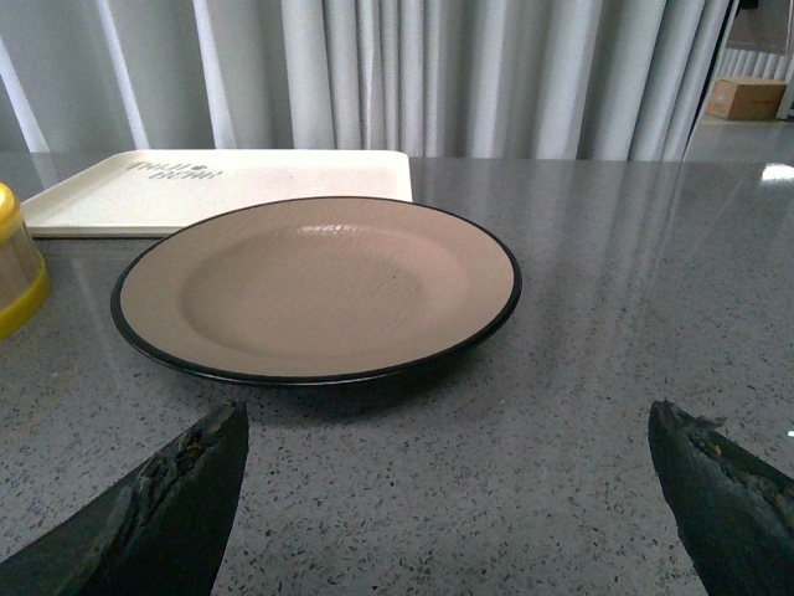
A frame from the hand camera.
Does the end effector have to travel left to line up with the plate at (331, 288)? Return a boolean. True
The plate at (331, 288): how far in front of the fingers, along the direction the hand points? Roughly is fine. Close to 21 cm.
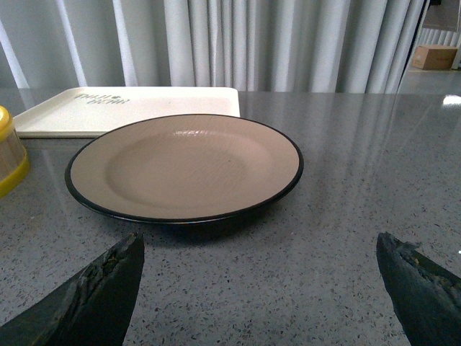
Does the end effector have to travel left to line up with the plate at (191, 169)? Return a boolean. True
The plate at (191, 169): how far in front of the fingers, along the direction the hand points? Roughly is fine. Close to 20 cm.
